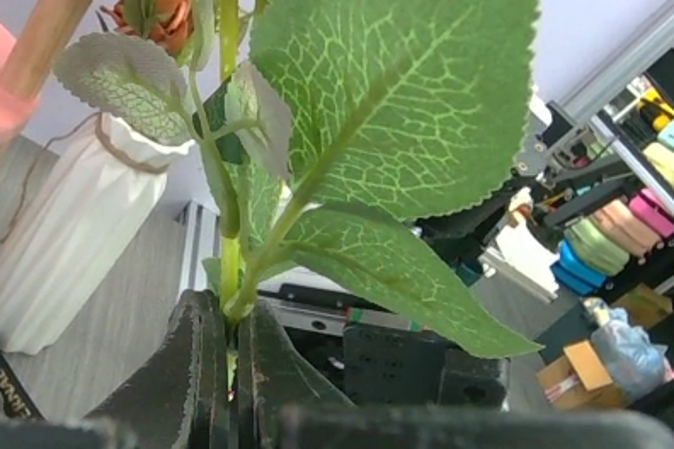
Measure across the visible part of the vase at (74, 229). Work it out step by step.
Physical span ~ 7.4 cm
Edges: (33, 202), (117, 258)
Span in pixels = sqrt((117 - 33)**2 + (258 - 202)**2) = 101 px
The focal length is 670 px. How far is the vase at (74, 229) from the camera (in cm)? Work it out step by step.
Depth = focal length * physical span / span in pixels = 670 * 7.4 / 101 = 49.1 cm
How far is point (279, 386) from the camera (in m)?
0.091
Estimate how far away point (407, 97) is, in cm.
9.9
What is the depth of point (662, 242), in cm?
423.6
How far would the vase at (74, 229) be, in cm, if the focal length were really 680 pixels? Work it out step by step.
Depth = focal length * physical span / span in pixels = 680 * 7.4 / 101 = 49.8 cm
